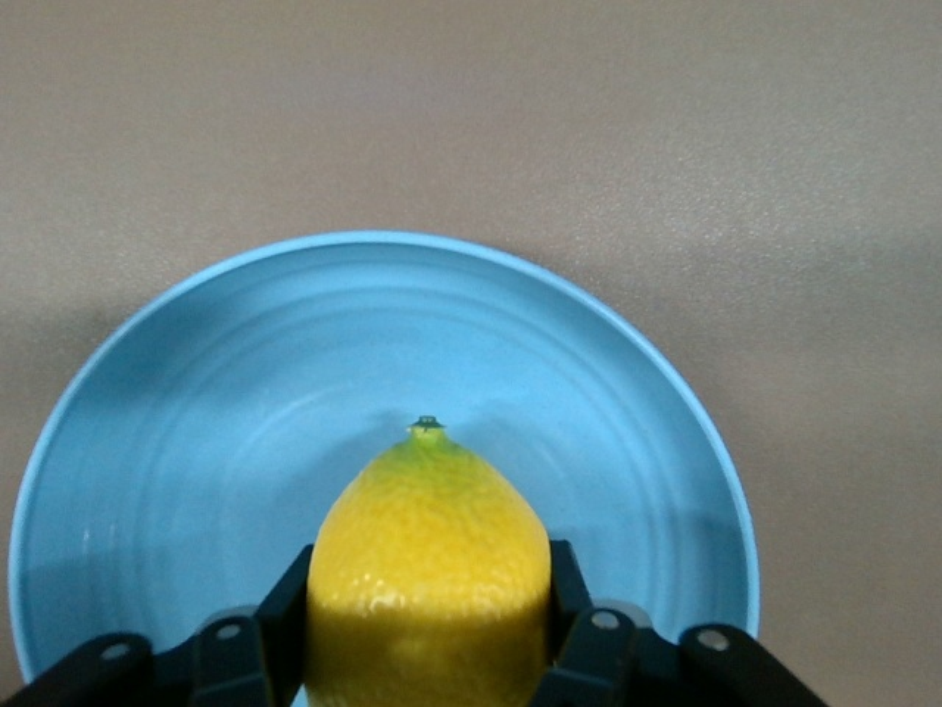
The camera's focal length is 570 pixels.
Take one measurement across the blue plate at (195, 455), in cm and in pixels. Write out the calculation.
True size ≈ 17.5 cm
Edge pixels: (28, 465), (710, 422)
Size in the image = sqrt((710 - 28)^2 + (465 - 422)^2) = 683 px
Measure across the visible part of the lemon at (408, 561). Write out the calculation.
True size ≈ 5.2 cm
Edge pixels: (311, 561), (549, 561)
Size in the image = 549 - 311 = 238 px
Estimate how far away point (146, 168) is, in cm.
16.3
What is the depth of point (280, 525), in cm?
16.9
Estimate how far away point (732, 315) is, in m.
0.164
